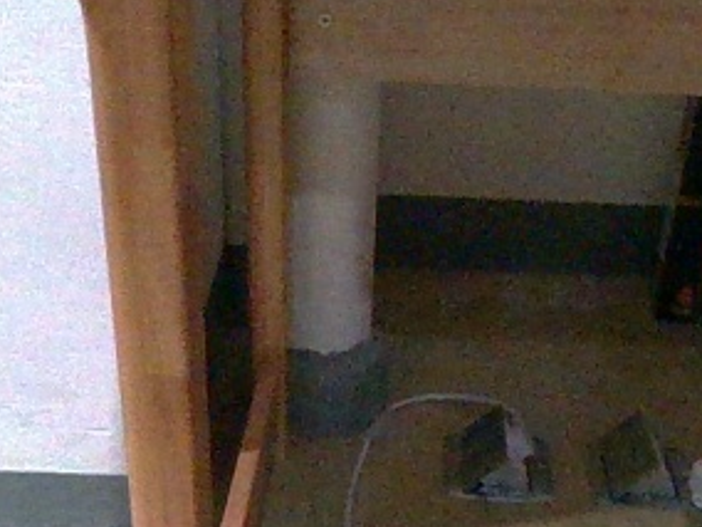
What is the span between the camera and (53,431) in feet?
2.760

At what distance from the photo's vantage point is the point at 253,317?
0.930 metres

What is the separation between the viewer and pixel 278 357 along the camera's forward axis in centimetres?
94.1

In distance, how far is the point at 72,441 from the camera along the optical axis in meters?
0.842

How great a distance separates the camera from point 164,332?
0.454 metres

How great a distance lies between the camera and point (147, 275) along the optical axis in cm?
44.2

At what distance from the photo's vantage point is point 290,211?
955mm

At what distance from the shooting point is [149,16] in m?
0.392

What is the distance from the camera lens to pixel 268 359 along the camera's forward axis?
933 millimetres
